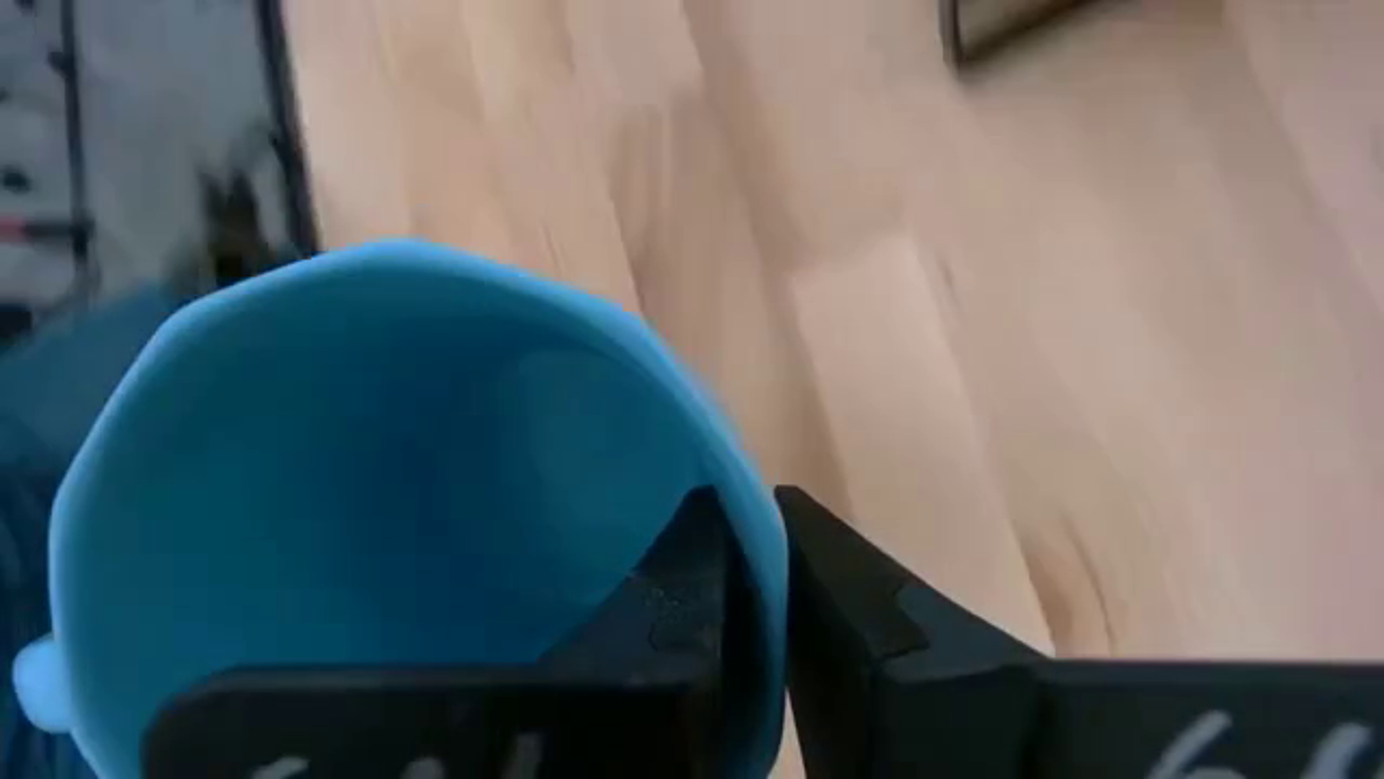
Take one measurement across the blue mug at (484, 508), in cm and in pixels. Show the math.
Real span ≈ 8.3 cm
Edges: (54, 510), (774, 507)
Apparent span = √((774 − 54)² + (510 − 507)²) = 720 px
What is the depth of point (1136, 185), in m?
0.186
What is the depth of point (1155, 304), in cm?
18.2
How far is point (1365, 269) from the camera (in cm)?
16.5
